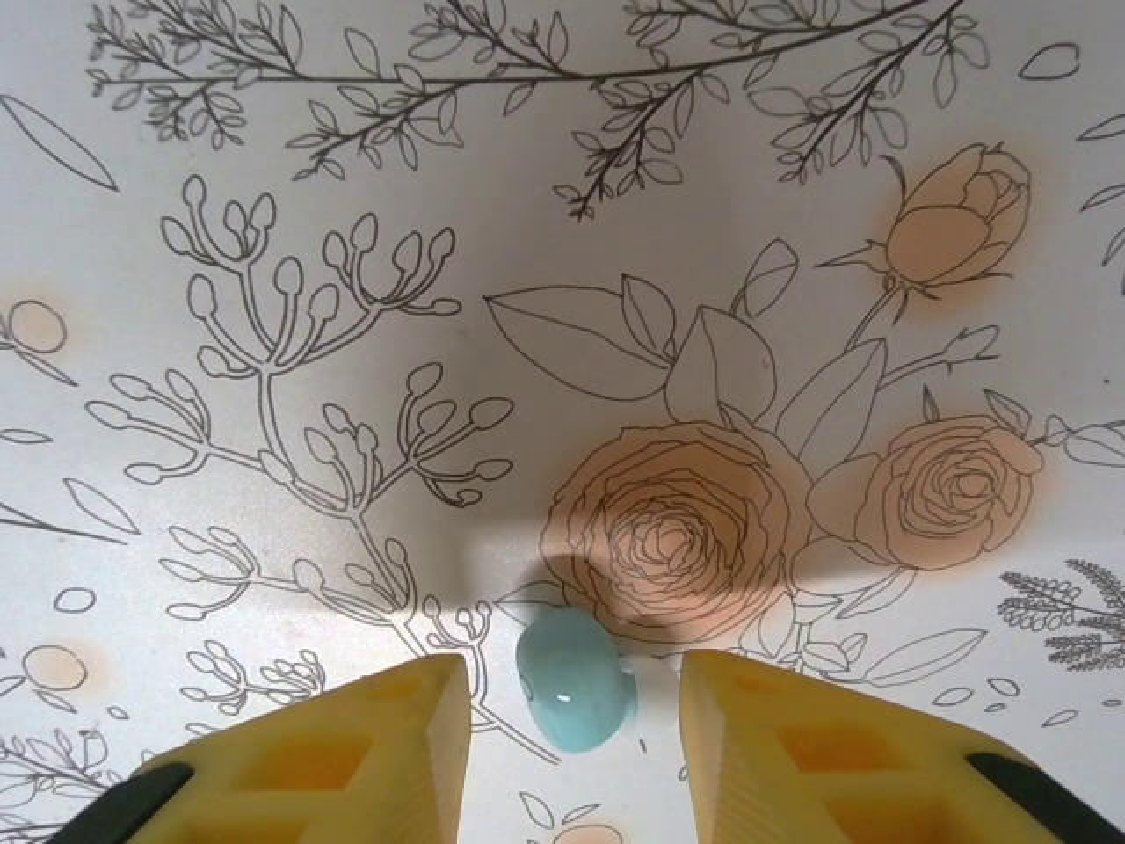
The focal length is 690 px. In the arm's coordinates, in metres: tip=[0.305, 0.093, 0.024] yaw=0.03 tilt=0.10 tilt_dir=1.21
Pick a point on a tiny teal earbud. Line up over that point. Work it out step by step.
Tiny teal earbud: pixel (580, 693)
Going straight down, the gripper lands at: (573, 646)
Gap right in the image ~ 0.001 m
Gap up in the image ~ -0.006 m
Image right, in the arm's axes = (cos(yaw), sin(yaw)) = (cos(0.03), sin(0.03)) = (1.000, 0.030)
Image up, in the arm's axes = (-sin(yaw), cos(yaw)) = (-0.030, 1.000)
Move = gap right * image right + gap up * image up = 0.001 * (1.000, 0.030) + (-0.006) * (-0.030, 1.000) = (0.001, -0.006) m
Target = tip + move = (0.305, 0.093) + (0.001, -0.006) = (0.306, 0.087) m
Length of the move = sqrt(0.001**2 + (-0.006)**2) = 0.006 m
Lined up to begin with (within 0.02 m)? 0.006 < 0.02, so yes
